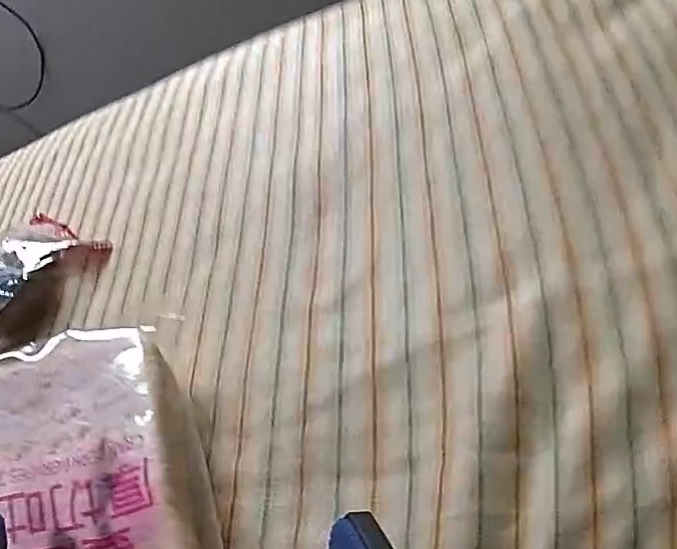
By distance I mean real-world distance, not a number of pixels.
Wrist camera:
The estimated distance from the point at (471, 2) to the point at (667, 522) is 195 mm.
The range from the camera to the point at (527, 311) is 153 mm.
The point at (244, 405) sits 167 mm from the camera.
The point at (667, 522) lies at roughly 115 mm from the camera.
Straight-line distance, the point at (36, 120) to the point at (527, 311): 703 mm.
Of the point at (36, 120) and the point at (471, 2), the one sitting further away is the point at (36, 120).
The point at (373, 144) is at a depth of 208 mm.
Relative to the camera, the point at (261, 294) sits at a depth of 189 mm.
